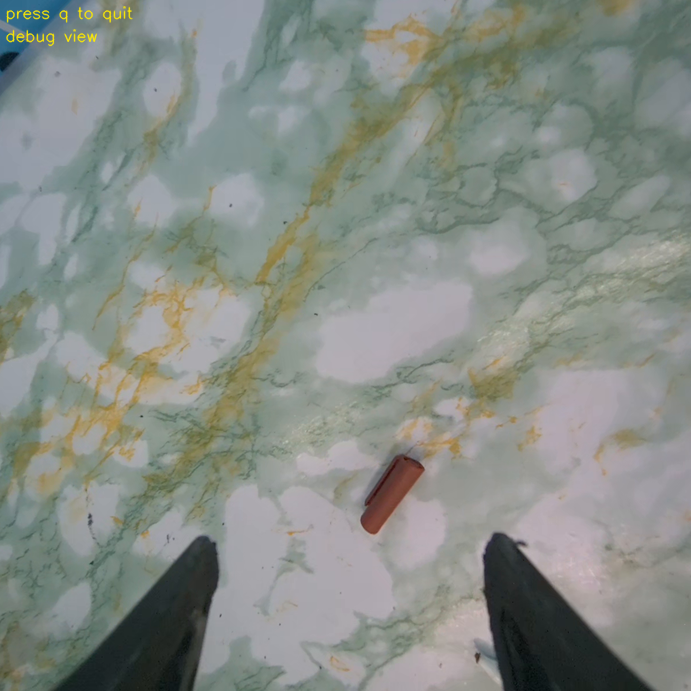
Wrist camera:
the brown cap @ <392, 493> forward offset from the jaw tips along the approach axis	74 millimeters.
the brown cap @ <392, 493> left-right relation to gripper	Right.
